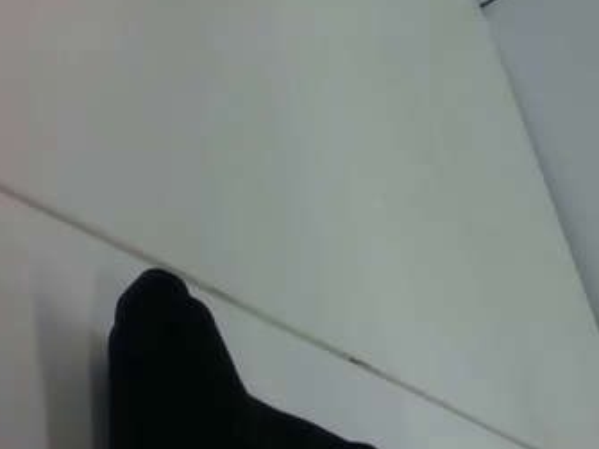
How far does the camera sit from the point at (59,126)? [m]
Its depth is about 0.430 m.
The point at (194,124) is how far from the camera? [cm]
The camera is 52.1 cm from the point at (194,124).
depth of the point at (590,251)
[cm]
Looks like 101.6 cm.
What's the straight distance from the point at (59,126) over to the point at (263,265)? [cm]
My estimate is 12.6 cm.
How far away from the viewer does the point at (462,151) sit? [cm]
About 87.6 cm.
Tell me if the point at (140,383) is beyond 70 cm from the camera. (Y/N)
N
